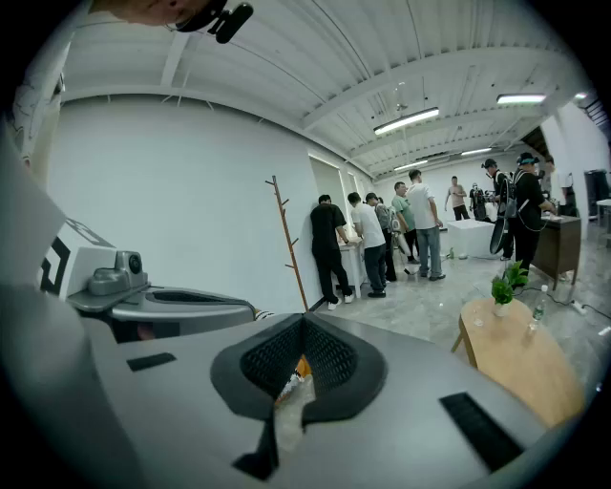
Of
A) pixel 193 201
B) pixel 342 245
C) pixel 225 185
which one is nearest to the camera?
pixel 193 201

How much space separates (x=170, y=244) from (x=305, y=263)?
1499 mm

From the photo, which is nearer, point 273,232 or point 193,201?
point 193,201

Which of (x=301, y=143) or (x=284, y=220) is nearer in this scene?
(x=284, y=220)

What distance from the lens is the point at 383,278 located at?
76.62 inches

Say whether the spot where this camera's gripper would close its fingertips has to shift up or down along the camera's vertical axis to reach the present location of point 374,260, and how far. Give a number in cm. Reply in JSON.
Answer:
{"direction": "down", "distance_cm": 14.4}

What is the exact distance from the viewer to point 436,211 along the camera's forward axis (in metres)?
1.561

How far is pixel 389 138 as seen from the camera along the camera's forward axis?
2823 millimetres

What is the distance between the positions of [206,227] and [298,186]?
140.8cm

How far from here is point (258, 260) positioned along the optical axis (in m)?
1.431

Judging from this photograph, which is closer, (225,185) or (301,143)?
(225,185)

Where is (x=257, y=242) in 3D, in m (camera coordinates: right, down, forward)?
(-0.481, -0.030, 1.450)

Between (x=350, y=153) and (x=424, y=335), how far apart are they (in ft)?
14.171

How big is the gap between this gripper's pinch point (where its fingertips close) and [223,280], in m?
1.276

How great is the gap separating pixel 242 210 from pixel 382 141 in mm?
3828

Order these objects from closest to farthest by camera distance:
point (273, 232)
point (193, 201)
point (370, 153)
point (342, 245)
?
1. point (193, 201)
2. point (273, 232)
3. point (342, 245)
4. point (370, 153)

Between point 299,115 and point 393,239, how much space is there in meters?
2.631

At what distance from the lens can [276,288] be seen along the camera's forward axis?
5.062 feet

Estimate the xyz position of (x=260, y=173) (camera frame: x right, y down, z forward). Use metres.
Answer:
(-0.522, -0.856, 1.582)

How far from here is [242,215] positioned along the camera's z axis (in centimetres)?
136.4

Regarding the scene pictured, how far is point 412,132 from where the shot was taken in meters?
2.404

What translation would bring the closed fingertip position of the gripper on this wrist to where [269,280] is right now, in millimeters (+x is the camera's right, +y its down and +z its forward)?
(-358, 323, 1389)

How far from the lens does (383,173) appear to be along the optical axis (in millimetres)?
4831

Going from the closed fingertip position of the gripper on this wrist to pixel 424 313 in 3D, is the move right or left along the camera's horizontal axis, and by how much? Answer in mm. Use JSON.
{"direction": "right", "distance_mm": 1326}

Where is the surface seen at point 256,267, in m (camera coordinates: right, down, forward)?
(-0.478, 0.229, 1.401)

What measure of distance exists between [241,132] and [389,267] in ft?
9.782

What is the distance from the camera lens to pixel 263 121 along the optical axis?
67.21 inches
